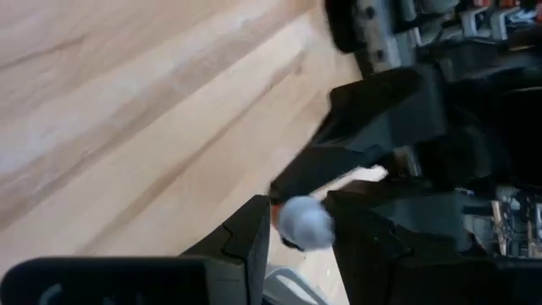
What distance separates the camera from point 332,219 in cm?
9.4

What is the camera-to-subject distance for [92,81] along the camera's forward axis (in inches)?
7.34

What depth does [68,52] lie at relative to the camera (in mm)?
177

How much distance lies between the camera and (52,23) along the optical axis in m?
0.17

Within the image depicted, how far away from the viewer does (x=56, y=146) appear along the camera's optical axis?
171 millimetres

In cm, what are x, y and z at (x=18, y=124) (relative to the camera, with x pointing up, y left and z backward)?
(1.7, 14.9, -15.9)

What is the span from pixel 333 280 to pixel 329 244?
331 millimetres

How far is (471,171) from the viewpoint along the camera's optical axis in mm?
121

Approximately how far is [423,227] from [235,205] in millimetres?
183

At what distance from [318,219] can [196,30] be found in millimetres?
220

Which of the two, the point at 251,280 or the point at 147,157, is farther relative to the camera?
the point at 147,157

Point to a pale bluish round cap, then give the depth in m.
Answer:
[306, 222], 0.091 m

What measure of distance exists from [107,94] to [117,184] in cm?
6.4

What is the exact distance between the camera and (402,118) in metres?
0.11

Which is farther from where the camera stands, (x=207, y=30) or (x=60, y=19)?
(x=207, y=30)

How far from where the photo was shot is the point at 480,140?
0.12 meters

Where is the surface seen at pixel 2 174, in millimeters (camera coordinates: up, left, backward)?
(-12, 152, -154)
